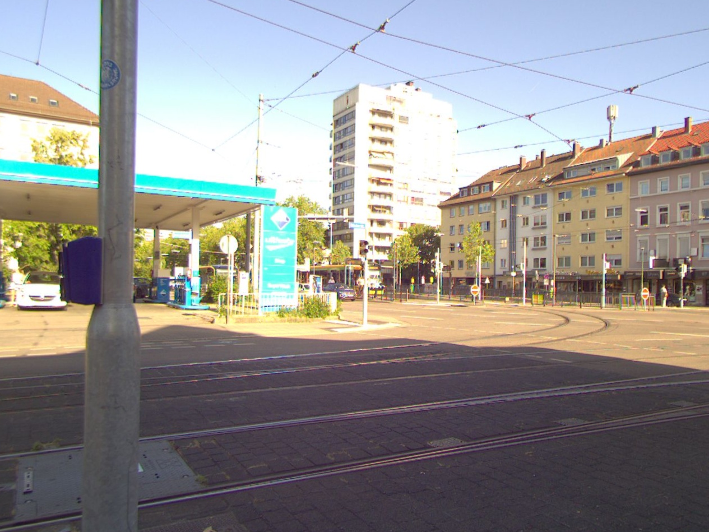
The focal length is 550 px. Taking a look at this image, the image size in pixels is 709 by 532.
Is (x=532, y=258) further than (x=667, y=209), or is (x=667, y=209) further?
(x=532, y=258)

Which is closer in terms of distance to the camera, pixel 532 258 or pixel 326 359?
pixel 326 359

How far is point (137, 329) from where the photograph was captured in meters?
14.8

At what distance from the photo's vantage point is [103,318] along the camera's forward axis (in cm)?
1742

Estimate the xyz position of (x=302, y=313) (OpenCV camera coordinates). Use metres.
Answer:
(-1.82, 1.61, 19.21)

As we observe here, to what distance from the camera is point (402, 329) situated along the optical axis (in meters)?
15.9

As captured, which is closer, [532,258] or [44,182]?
[44,182]

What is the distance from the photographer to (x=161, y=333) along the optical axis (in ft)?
47.3

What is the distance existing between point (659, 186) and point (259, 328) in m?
58.4

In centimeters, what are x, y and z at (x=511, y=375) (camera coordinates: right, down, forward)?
(225, 152, 789)

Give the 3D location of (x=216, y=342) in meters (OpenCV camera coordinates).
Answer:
(-3.11, 1.65, 12.32)

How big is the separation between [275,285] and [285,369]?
39.4 ft

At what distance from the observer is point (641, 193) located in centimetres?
6211

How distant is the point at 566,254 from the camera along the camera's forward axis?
7055cm

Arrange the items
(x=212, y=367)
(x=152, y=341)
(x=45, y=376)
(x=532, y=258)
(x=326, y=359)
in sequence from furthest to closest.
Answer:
1. (x=532, y=258)
2. (x=152, y=341)
3. (x=326, y=359)
4. (x=212, y=367)
5. (x=45, y=376)

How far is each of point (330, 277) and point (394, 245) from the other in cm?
2007

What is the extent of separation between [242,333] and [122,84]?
13.6 m

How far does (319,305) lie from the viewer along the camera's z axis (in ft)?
65.6

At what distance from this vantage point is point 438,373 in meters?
8.12

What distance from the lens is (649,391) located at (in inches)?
278

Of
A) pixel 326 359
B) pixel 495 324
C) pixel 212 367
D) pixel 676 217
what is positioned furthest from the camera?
pixel 676 217

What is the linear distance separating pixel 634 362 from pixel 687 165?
2291 inches

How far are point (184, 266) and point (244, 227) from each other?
741cm
